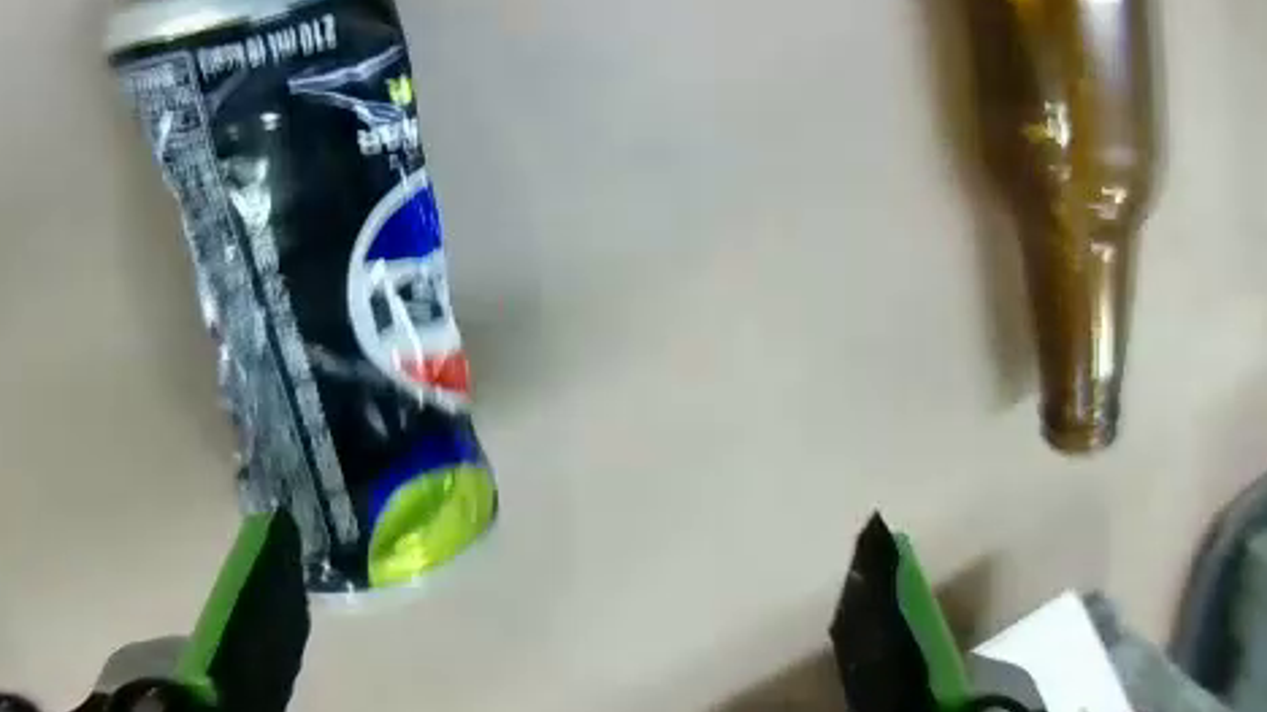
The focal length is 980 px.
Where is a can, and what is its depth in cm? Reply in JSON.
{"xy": [266, 79], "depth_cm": 14.9}
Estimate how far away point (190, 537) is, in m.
0.21
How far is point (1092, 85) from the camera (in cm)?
20.7
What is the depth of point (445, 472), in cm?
17.8
